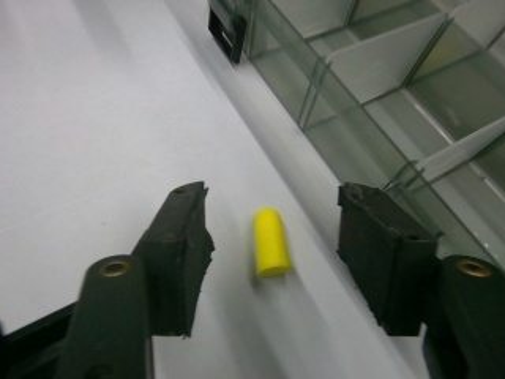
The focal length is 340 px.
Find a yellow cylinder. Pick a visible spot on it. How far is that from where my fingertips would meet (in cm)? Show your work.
Where the fingertips would meet: pixel (272, 215), depth ≈ 11.2 cm
Yellow cylinder: pixel (272, 259), depth ≈ 11.7 cm
Ahead = object depth - fingertip depth = 11.7 - 11.2 = 0.5 cm
Right of the fingertips ≈ 0.0 cm
Down from the fingertips ≈ 1.6 cm
Total distance = √(ahead² + right² + down²) = √(0.5² + 0.0² + 1.6²) = 1.7 cm
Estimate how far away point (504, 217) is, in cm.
14.5
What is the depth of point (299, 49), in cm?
12.8
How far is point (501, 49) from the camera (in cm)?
18.5
